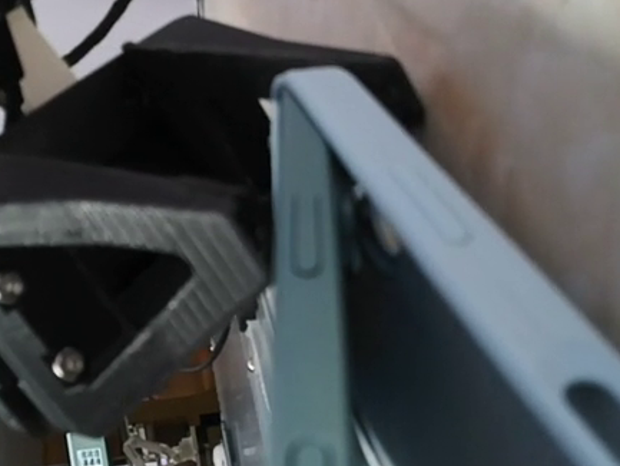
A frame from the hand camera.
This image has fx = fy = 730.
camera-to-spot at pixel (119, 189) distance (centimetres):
11.9
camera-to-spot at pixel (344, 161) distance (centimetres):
10.3
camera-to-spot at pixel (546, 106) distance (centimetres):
9.8
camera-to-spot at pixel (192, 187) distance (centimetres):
11.3
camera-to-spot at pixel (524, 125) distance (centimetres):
10.5
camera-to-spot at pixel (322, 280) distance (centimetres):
8.6
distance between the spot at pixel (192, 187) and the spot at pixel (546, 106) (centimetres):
5.4
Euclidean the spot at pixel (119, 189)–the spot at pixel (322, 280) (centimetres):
4.8
